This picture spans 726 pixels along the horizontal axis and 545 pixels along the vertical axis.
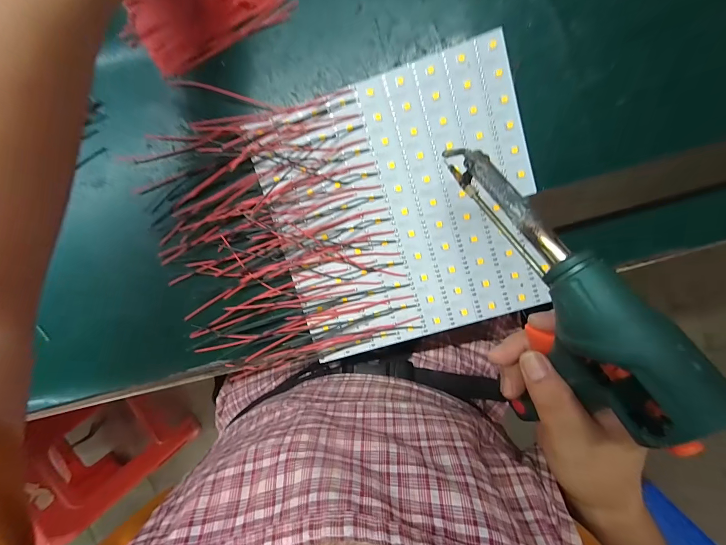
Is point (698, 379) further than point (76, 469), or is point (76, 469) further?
point (76, 469)

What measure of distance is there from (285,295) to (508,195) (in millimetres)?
193

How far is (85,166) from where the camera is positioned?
0.28 m

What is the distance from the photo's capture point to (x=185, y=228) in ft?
0.92

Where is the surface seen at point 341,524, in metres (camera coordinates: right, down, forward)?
(-0.010, 0.118, 0.146)

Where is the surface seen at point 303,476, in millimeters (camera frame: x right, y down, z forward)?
(-32, 111, 170)

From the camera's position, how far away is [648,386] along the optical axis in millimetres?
130

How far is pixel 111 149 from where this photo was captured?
27.5cm

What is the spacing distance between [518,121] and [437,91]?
6.7 cm

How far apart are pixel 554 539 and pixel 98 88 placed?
0.46 meters

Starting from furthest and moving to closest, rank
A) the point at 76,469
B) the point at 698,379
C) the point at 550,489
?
the point at 76,469, the point at 550,489, the point at 698,379

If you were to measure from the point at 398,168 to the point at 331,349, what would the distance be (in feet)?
0.55

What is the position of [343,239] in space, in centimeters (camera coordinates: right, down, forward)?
(-1.7, -2.9, 26.7)

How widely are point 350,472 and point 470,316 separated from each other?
0.15m

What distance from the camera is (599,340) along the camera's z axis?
143 mm

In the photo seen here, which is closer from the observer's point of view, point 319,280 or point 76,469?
point 319,280

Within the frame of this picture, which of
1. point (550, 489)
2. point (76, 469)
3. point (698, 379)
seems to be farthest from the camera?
point (76, 469)

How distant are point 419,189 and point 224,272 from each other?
7.27 inches

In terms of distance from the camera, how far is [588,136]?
0.24m

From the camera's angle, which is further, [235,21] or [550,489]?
[235,21]

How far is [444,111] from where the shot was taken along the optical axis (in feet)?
0.80

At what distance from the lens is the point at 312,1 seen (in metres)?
0.24

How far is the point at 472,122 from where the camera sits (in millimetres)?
244
